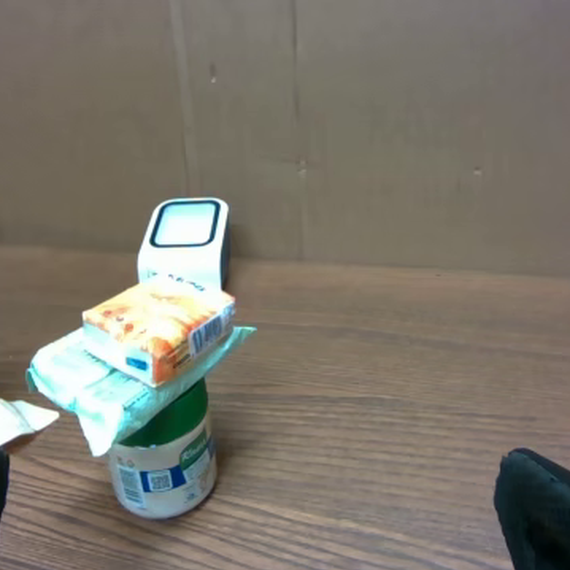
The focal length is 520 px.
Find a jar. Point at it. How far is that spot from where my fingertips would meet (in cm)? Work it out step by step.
Where the fingertips would meet: pixel (251, 472), depth ≈ 9.5 cm
Jar: pixel (164, 458), depth ≈ 29.0 cm
Ahead = object depth - fingertip depth = 29.0 - 9.5 = 19.5 cm
Right of the fingertips ≈ -5.0 cm
Down from the fingertips ≈ 6.3 cm
Total distance = √(ahead² + right² + down²) = √(19.5² + (-5.0)² + 6.3²) = 21.1 cm
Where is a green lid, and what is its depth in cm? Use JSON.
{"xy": [181, 415], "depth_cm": 29.0}
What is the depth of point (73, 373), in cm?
26.4
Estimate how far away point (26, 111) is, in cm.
70.7
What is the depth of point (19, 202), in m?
0.777
